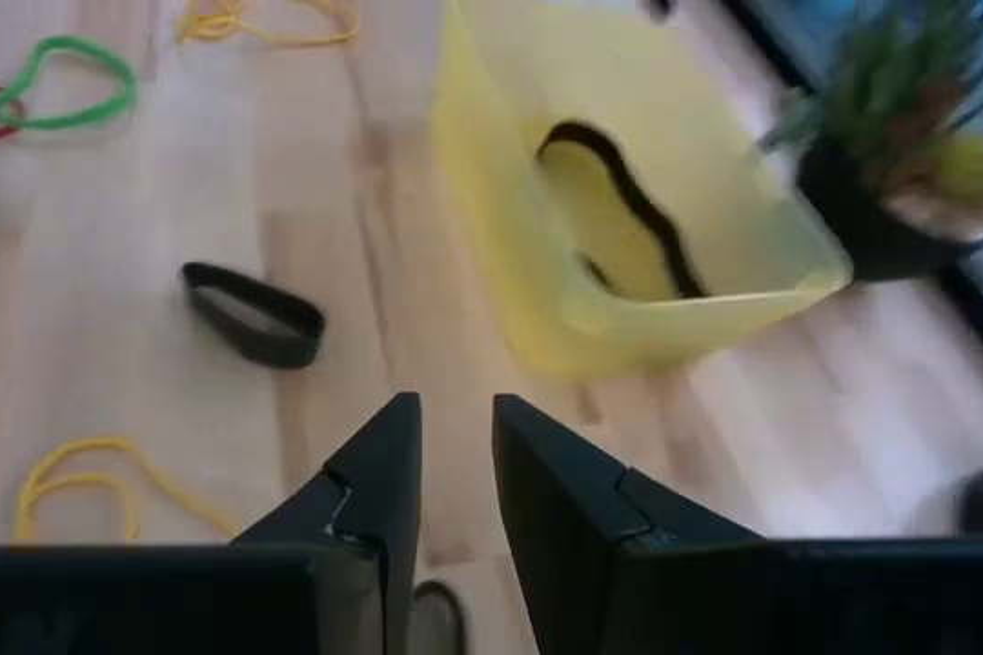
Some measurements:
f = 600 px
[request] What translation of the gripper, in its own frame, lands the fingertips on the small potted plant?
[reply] Move the gripper 22.5 centimeters right, 2.5 centimeters up and 19.9 centimeters forward.
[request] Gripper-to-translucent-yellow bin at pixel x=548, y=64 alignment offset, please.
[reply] 6.2 centimeters right and 7.5 centimeters up.
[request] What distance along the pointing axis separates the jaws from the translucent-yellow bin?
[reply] Around 25.7 centimeters forward.
